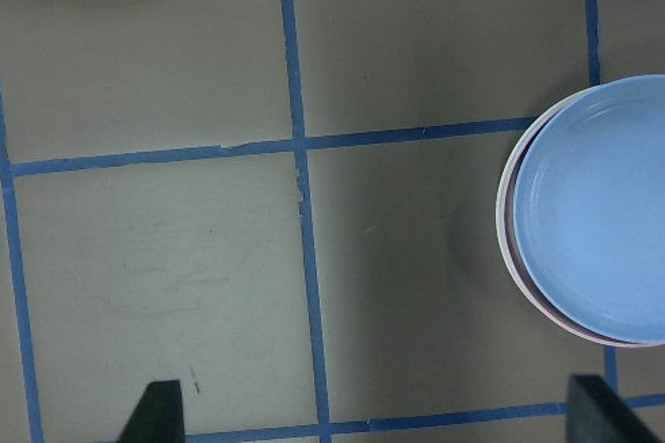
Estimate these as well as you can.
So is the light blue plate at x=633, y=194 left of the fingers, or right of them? Right, I think.
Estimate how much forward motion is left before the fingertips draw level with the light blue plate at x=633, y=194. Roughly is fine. That'd be 35 cm.
